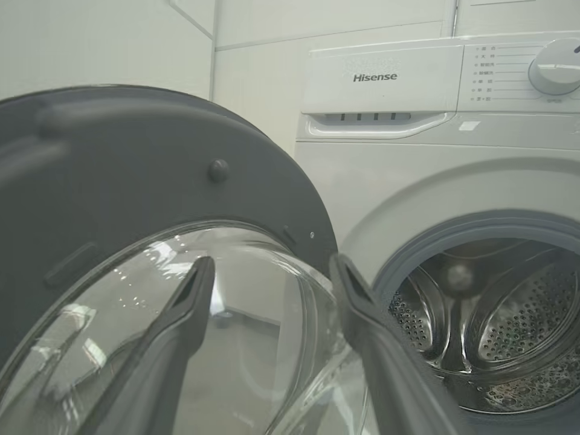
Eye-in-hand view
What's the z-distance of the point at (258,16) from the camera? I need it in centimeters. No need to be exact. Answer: 83 cm
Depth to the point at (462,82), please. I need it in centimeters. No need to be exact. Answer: 33 cm
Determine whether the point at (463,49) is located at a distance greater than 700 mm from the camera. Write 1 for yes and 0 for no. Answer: 0
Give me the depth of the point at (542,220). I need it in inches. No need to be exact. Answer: 14 in
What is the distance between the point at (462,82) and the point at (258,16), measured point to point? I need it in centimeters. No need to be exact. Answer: 70 cm
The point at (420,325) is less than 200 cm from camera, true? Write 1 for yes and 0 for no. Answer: 1
